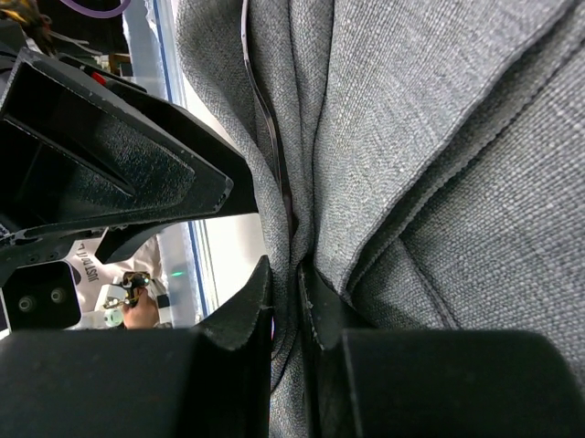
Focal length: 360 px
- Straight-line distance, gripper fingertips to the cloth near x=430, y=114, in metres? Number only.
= 0.088
